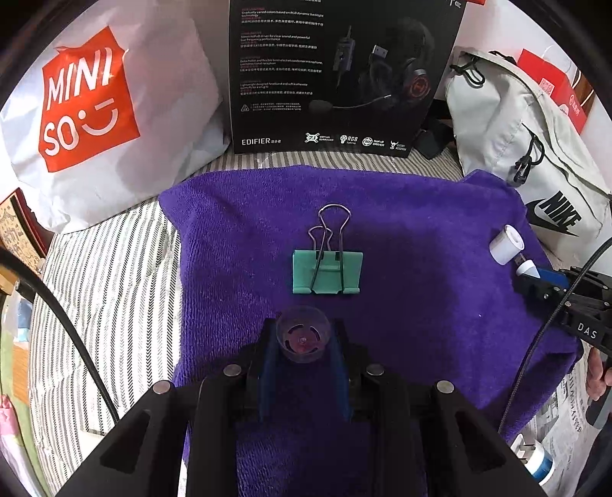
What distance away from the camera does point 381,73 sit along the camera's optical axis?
6.09 inches

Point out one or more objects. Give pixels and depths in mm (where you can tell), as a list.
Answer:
- small clear plastic cup (303, 336)
- purple towel (421, 229): 182 mm
- green binder clip (326, 271): 137 mm

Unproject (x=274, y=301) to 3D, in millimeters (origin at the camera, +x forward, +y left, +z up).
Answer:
(133, 16, -20)

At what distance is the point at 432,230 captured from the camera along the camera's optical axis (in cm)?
18.3

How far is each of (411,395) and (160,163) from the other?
212 millimetres

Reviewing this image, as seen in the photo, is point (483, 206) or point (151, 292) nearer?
point (151, 292)

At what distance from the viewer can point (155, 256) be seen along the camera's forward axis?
0.502ft

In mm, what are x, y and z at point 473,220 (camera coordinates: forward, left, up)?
(194, -178, 48)

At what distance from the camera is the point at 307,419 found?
0.102 m

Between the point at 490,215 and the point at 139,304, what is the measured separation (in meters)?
0.337

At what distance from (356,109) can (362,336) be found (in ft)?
0.675

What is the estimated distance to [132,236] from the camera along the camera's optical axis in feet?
0.519

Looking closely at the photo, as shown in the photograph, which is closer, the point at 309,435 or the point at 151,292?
the point at 309,435

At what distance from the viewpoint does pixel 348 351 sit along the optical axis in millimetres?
89

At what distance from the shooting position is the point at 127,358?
0.113 m

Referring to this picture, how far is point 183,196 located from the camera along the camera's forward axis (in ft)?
0.434

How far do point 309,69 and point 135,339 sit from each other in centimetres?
24.7

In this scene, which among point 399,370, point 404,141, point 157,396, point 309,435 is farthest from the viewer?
point 404,141
